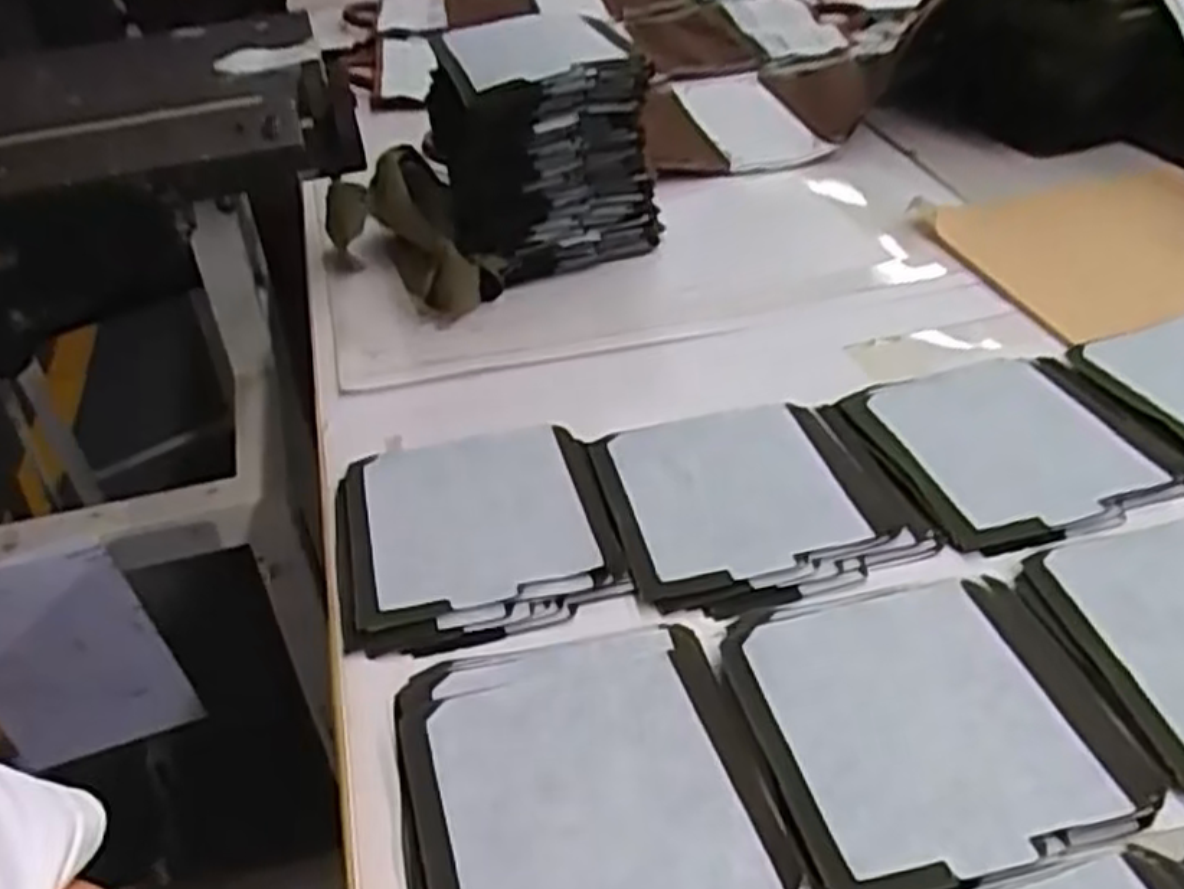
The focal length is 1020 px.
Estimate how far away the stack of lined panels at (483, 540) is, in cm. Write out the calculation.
Edges: (337, 565), (611, 518)
Physical span: about 14.2 cm
Apparent span = sqrt((611 - 337)^2 + (565 - 518)^2) = 278 px
Depth = focal length * physical span / apparent span = 1020 * 14.2 / 278 = 52.1 cm
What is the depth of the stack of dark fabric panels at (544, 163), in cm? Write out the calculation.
Edges: (641, 58), (482, 298)
Physical span: about 21.1 cm
Apparent span = sqrt((641 - 482)^2 + (298 - 58)^2) = 288 px
Depth = focal length * physical span / apparent span = 1020 * 21.1 / 288 = 74.7 cm
